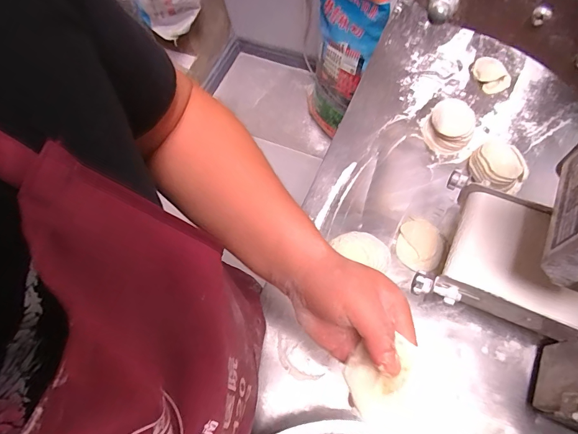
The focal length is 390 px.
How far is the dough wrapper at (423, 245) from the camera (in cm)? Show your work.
Opposite edges: (419, 218), (419, 272)
Real size ≈ 8.2 cm
Size in the image = 272 - 218 = 54 px
Depth = focal length * real size / size in the image = 390 * 8.2 / 54 = 59.2 cm
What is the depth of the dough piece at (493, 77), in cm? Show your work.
Opposite edges: (479, 57), (502, 91)
Real size ≈ 7.6 cm
Size in the image = sqrt((502 - 479)^2 + (91 - 57)^2) = 41 px
Depth = focal length * real size / size in the image = 390 * 7.6 / 41 = 72.3 cm
